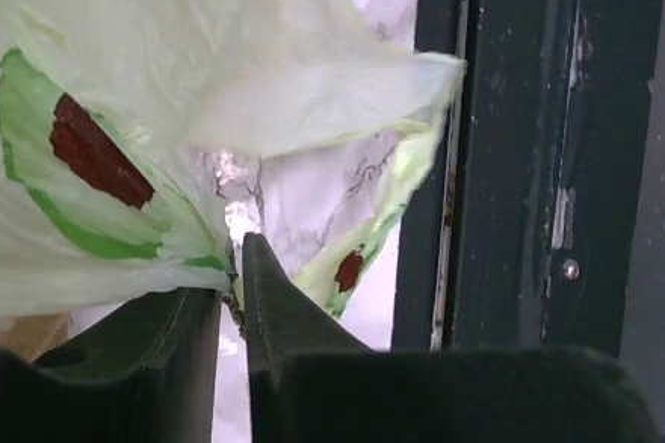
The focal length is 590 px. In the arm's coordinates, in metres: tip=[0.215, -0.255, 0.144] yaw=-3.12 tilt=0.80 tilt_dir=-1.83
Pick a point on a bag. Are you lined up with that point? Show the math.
Bag: at (40, 5)
Where the gripper would land if lowered vertically: (162, 182)
Offset right in the picture ≈ -0.049 m
Offset up in the picture ≈ 0.075 m
Picture right, in the arm's axes = (cos(yaw), sin(yaw)) = (cos(-3.12), sin(-3.12)) = (-1.000, -0.022)
Picture up, in the arm's axes = (-sin(yaw), cos(yaw)) = (0.022, -1.000)
Move = offset right · picture right + offset up · picture up = -0.049 · (-1.000, -0.022) + 0.075 · (0.022, -1.000) = (0.051, -0.074) m
New position = tip + move = (0.215, -0.255) + (0.051, -0.074) = (0.266, -0.329) m
Distance to move = √(0.051² + (-0.074)²) = 0.090 m
Lined up (within 0.02 m)? 0.090 ≥ 0.02, so no
